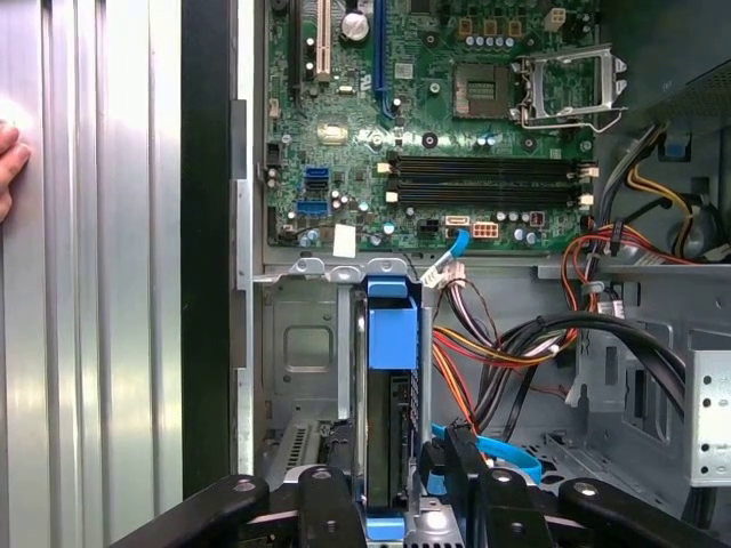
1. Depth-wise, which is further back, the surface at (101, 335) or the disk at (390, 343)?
The surface at (101, 335)
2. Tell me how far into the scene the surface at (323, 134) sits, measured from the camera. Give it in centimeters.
About 32.9 cm
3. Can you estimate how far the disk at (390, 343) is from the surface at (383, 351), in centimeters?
About 0.4 cm
